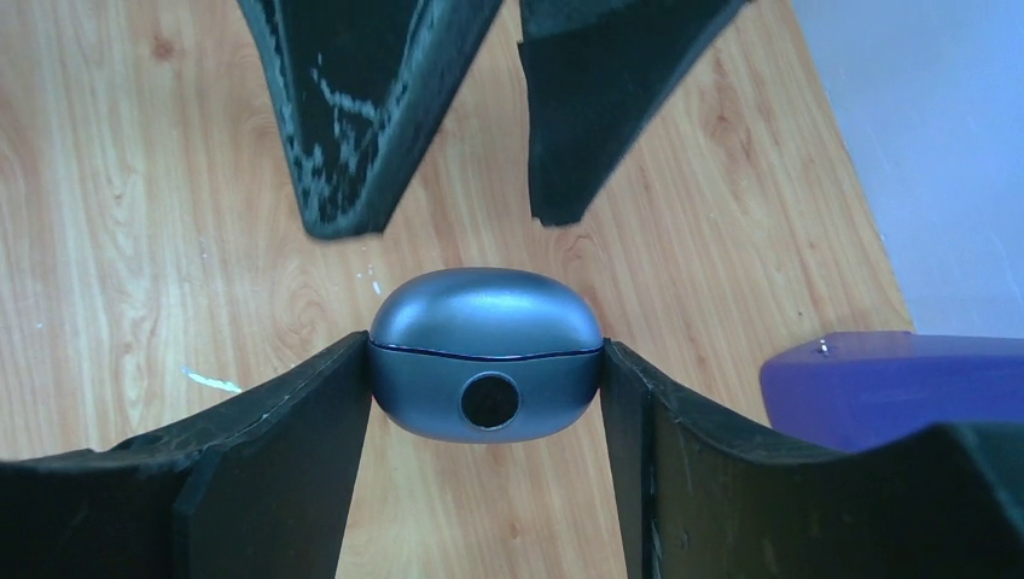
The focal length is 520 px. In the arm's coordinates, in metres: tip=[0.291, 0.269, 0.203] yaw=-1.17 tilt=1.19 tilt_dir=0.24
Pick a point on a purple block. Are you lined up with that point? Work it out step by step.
Purple block: at (859, 386)
Spot straight below the gripper: (486, 349)
Gap right in the picture: about 0.305 m
Gap up in the picture: about 0.008 m (measured in the arm's xy plane; from this camera angle, the point appears below the landing spot)
Picture right, in the arm's axes = (cos(yaw), sin(yaw)) = (cos(-1.17), sin(-1.17)) = (0.390, -0.921)
Picture up, in the arm's axes = (-sin(yaw), cos(yaw)) = (0.921, 0.390)
Move = gap right * picture right + gap up * picture up = 0.305 * (0.390, -0.921) + 0.008 * (0.921, 0.390) = (0.126, -0.278) m
Target = tip + move = (0.291, 0.269) + (0.126, -0.278) = (0.417, -0.009) m
Distance to move = sqrt(0.126^2 + (-0.278)^2) = 0.305 m
Lined up (within 0.02 m)? 0.305 >= 0.02, so no
